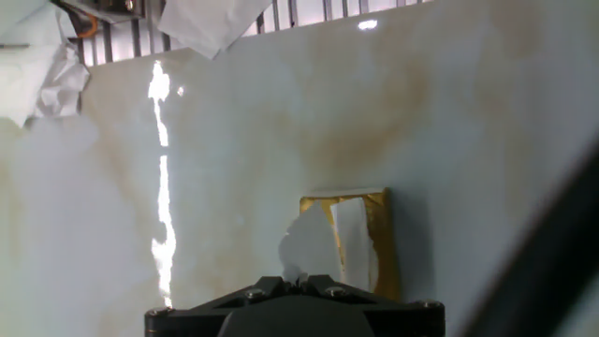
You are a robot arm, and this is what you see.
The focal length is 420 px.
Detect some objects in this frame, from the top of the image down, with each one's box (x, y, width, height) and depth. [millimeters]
crumpled white paper: [158, 0, 114, 59]; 499 mm
metal grate: [79, 0, 353, 66]; 523 mm
crumpled white paper: [0, 4, 89, 123]; 524 mm

